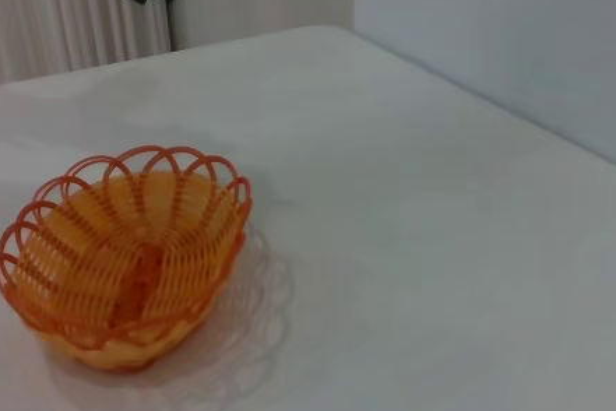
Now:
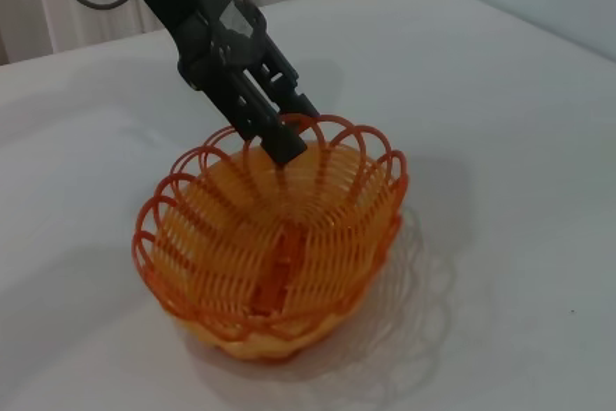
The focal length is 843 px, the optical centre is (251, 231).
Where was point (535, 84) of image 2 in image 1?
[433, 128]
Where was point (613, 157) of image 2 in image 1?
[500, 196]
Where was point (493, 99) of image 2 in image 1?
[395, 142]
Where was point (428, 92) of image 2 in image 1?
[335, 134]
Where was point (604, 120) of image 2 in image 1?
[493, 163]
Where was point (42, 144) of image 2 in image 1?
out of view
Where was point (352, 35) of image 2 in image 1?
[267, 78]
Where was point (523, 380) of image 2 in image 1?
[408, 399]
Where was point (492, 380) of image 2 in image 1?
[380, 400]
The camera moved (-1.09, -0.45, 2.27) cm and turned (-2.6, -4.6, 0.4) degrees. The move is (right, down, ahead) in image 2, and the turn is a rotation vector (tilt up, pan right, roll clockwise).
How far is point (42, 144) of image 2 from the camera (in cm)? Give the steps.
Same point in image 1: out of view, so can't triangulate
Estimated depth: about 57.3 cm
